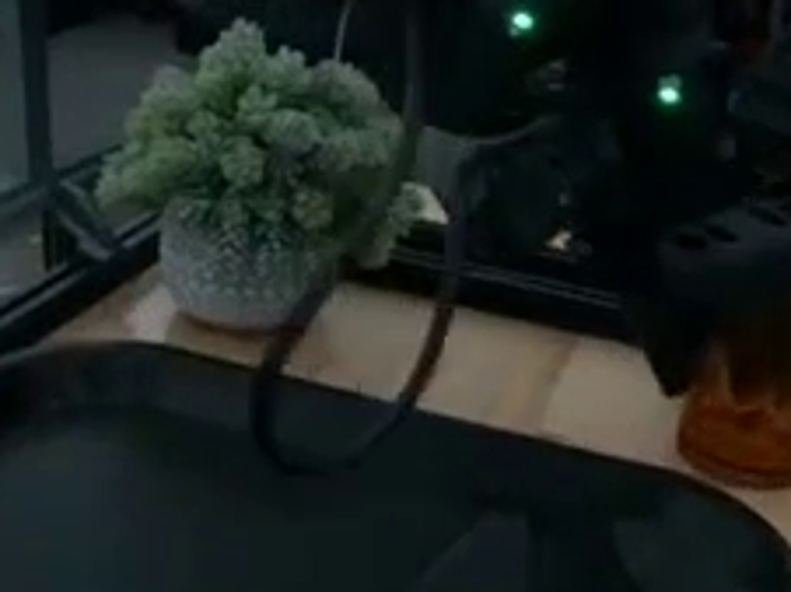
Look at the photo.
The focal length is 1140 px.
Operator: Looking at the small green plant, how wide is it in mm? No need to be exact.
Robot: About 128 millimeters.
Operator: In this picture, how far from the camera is the small green plant in mm? No need to be exact.
Robot: Estimated at 536 millimeters.
